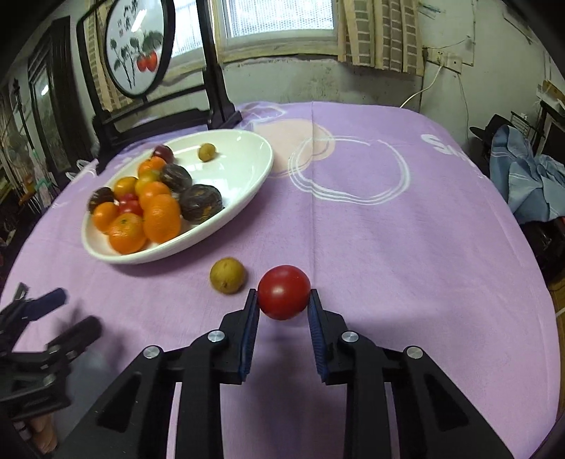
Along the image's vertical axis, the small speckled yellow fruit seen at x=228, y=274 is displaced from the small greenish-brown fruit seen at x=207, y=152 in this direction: down.
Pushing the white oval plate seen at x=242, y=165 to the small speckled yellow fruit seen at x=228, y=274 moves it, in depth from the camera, closer
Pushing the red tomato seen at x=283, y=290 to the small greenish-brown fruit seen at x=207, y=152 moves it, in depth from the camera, farther
